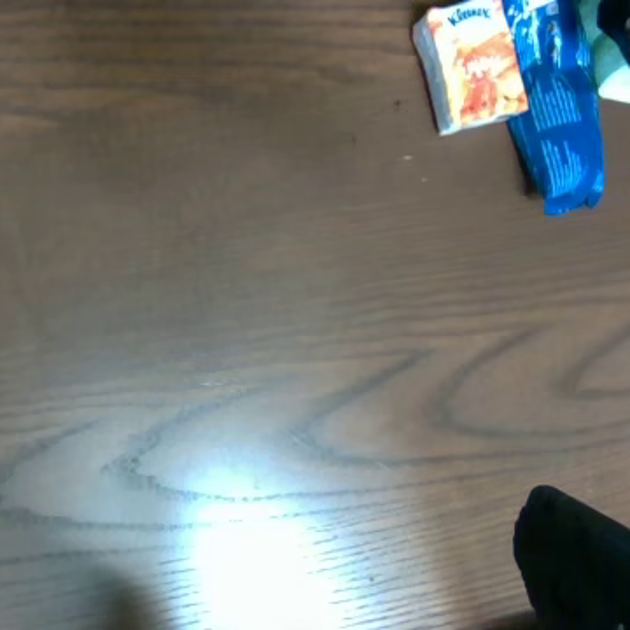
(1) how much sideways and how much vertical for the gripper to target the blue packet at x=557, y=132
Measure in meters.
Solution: 0.203m to the right, then 0.019m up
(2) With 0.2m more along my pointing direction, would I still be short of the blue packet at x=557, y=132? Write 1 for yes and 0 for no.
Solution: 1
